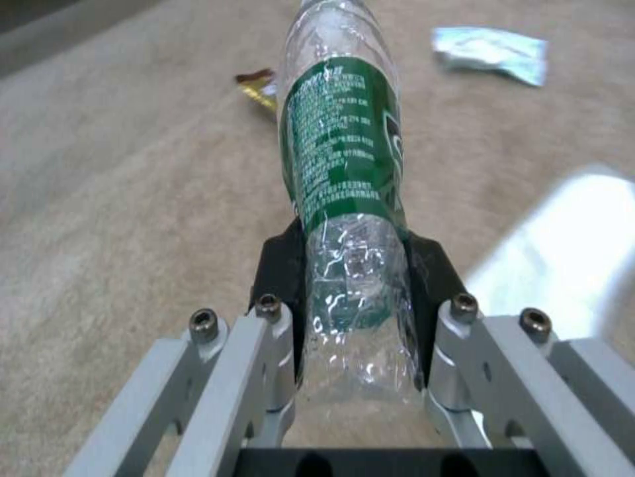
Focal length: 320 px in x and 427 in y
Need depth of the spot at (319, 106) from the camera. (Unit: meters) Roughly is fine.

About 0.11 meters.

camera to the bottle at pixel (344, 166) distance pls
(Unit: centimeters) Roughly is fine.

It's about 11 centimeters away.

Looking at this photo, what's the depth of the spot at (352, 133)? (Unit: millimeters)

109 millimeters from the camera.

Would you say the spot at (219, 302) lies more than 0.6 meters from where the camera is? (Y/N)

N

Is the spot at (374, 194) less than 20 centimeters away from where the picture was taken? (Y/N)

Y

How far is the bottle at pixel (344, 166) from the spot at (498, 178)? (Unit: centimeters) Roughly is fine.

Best guess: 34 centimeters.

